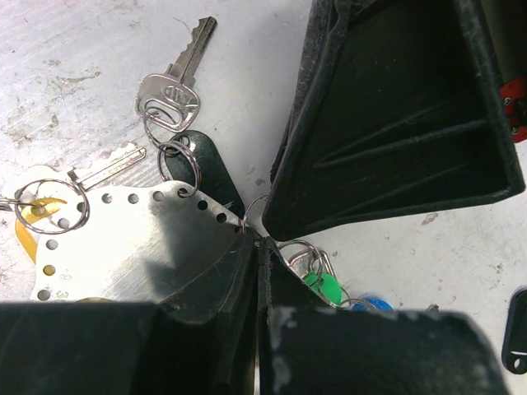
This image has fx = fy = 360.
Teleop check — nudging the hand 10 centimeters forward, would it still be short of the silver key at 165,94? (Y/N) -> N
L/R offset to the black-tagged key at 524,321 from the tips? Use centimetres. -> 14.9 centimeters to the right
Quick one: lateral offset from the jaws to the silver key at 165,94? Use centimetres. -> 3.9 centimeters to the left
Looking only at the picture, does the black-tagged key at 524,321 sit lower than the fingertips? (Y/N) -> Y
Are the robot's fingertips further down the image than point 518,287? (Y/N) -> N
